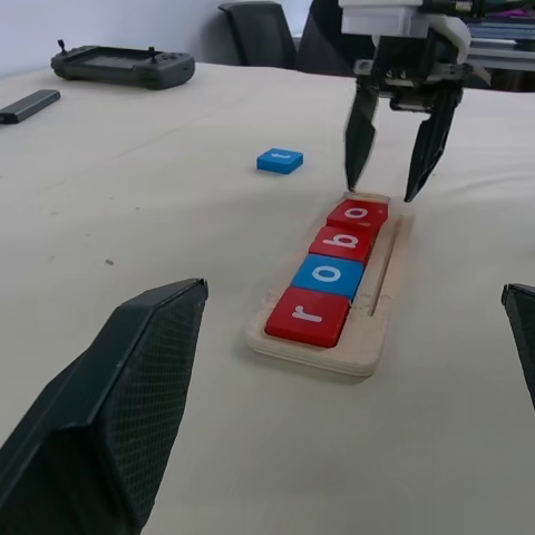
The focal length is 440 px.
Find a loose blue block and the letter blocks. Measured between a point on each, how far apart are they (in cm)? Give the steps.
Loose blue block: pixel (279, 159), depth: about 37.3 cm
Letter blocks: pixel (330, 274), depth: about 23.6 cm
Offset in the image plane: about 10.5 cm
Depth offset = 37.3 - 23.6 = 13.7 cm
Distance = sqrt(offset in the image plane^2 + depth offset^2) = sqrt(10.5^2 + 13.7^2) = 17.3 cm
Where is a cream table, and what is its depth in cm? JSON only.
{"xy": [136, 223], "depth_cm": 29.4}
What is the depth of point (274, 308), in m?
0.213
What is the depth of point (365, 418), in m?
0.173
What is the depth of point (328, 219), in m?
0.289
